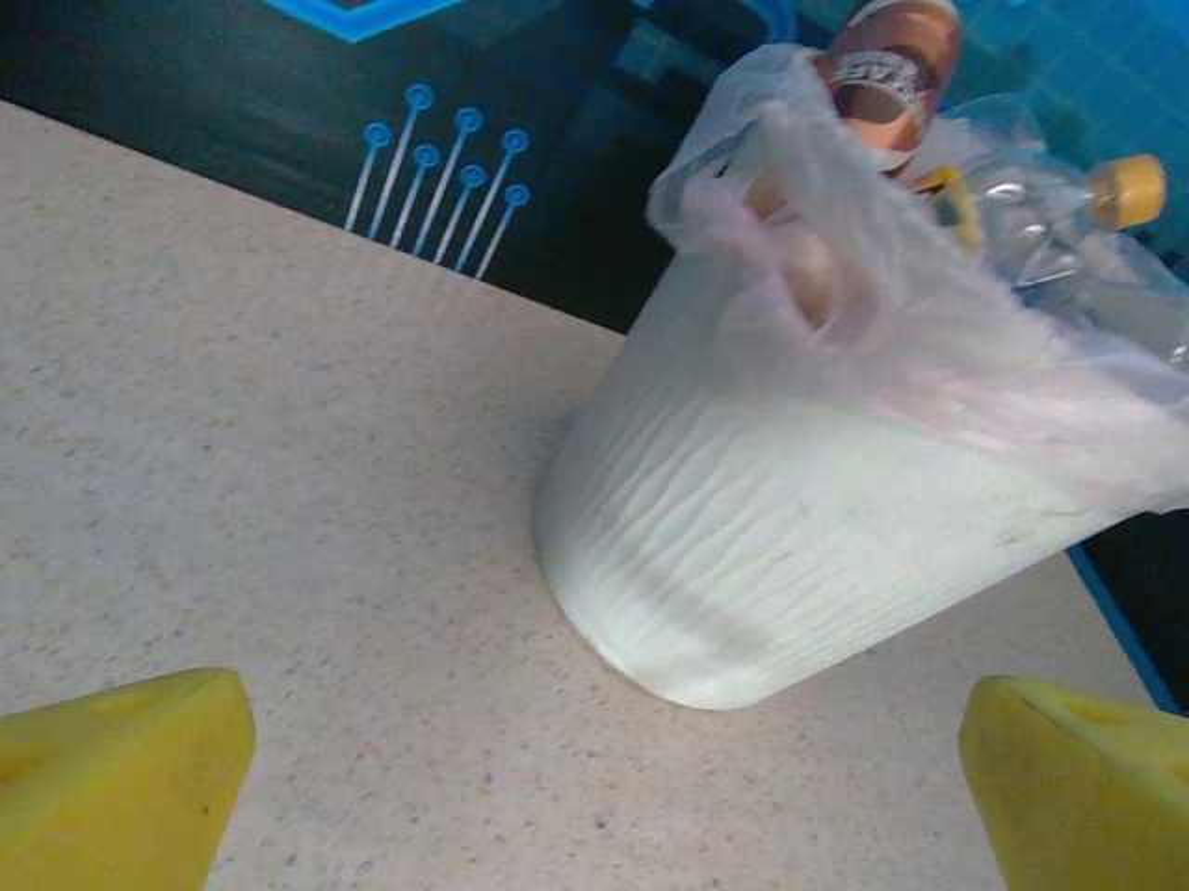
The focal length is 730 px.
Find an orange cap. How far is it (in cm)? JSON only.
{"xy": [1128, 186], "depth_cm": 31.1}
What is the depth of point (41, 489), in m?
0.342
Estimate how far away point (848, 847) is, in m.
0.435
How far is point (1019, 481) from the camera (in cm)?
25.2
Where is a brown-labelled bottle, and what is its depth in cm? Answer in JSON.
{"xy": [888, 65], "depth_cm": 30.7}
